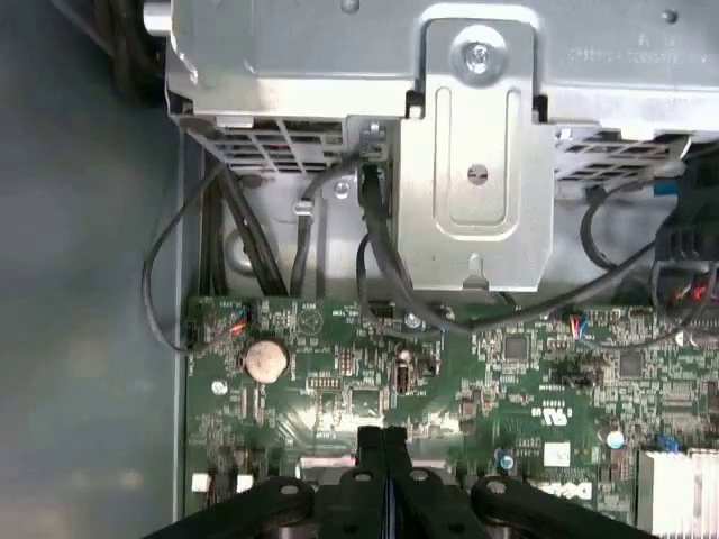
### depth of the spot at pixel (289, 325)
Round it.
9 inches

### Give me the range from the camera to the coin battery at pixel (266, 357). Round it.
8 inches

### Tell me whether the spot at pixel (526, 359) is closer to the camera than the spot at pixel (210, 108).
Nope

